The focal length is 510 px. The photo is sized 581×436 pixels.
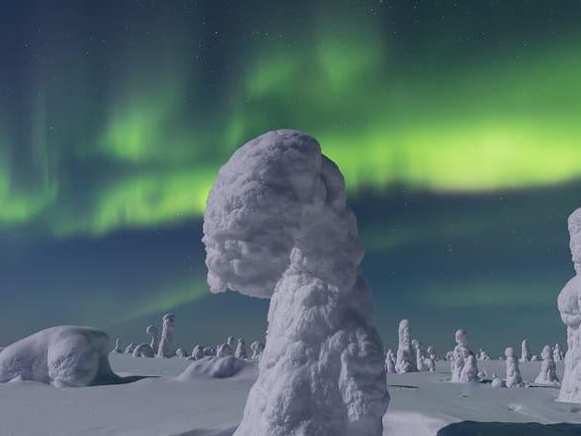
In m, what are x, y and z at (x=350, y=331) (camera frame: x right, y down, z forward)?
(0.67, 1.25, 5.64)

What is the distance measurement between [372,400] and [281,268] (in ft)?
5.68

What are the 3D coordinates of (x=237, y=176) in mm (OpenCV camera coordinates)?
(-566, -455, 5737)

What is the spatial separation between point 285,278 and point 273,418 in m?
1.50

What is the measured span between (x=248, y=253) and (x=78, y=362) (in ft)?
32.2

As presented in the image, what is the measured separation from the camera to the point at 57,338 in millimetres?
14271

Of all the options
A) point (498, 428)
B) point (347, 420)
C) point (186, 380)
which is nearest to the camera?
point (347, 420)

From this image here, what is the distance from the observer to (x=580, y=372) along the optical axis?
11291 millimetres

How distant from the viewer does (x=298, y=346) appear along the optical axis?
5598 mm

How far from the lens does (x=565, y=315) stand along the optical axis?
12253 mm

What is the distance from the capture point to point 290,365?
556 centimetres

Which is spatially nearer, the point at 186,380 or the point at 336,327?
the point at 336,327

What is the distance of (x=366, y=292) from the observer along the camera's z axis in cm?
600

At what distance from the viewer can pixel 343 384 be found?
17.9 ft

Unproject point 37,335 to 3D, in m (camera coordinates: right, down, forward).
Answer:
(-6.65, 3.12, 14.61)

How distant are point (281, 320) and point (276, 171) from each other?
165cm

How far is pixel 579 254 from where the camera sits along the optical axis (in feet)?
40.7

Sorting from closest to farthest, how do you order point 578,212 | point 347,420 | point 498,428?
1. point 347,420
2. point 498,428
3. point 578,212

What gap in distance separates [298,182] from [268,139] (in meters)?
0.63

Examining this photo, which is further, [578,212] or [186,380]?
[186,380]

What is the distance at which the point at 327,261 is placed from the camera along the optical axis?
5.90 metres

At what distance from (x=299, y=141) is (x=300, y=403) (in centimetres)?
281

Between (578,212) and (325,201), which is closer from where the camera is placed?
(325,201)
